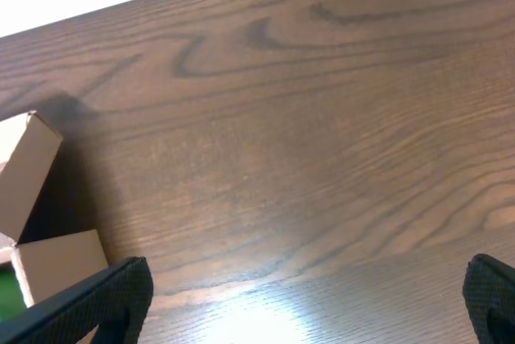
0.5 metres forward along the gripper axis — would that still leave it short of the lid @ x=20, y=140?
No
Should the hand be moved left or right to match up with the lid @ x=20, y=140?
Left
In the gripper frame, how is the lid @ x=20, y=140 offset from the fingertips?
Left by 0.267 metres / down by 0.039 metres / forward by 0.210 metres
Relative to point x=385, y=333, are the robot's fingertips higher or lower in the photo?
Higher
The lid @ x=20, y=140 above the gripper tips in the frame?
Yes
